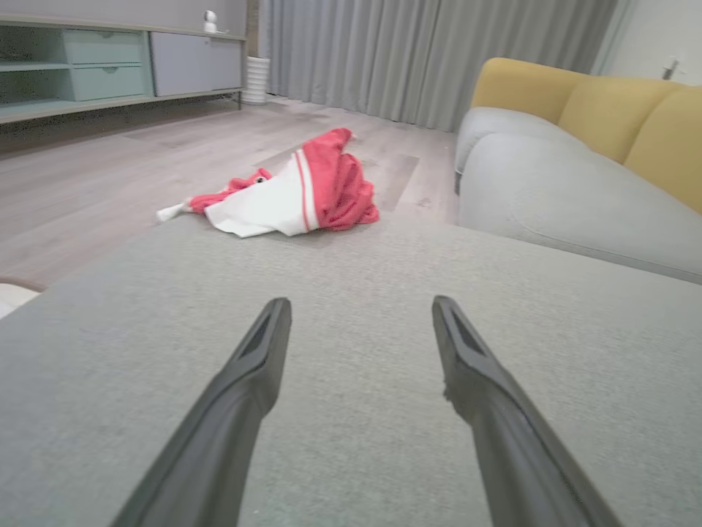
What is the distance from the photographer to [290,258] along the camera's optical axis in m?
0.345

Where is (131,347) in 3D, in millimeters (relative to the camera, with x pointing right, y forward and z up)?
(-146, 237, -56)

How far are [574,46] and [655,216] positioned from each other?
324.1 cm

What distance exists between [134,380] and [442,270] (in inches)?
10.59

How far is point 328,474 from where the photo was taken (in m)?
0.181

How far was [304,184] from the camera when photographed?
0.385m

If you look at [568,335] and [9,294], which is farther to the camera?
[9,294]

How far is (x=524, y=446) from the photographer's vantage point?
0.060 metres

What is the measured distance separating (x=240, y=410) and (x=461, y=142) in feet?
7.272

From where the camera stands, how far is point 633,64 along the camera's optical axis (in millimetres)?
2285

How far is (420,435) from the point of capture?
0.660 ft

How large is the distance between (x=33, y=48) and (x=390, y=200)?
1704 mm

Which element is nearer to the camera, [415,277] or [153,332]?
[153,332]

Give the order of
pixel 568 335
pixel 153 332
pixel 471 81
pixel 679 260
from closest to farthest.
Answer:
pixel 153 332 < pixel 568 335 < pixel 679 260 < pixel 471 81

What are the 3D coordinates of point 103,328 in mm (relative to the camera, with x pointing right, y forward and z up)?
(-174, 249, -45)

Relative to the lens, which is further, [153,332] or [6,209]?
[6,209]

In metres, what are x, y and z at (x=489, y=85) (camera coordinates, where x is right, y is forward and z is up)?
(0.998, 2.572, 1.284)

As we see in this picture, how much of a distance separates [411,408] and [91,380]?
7.74 inches

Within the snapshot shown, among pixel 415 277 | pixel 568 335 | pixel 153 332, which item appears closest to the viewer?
pixel 153 332

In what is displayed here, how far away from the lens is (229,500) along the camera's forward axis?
0.062 metres

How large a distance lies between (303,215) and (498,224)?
1.606ft

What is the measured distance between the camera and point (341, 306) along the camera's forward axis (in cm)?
28.6

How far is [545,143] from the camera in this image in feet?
4.287
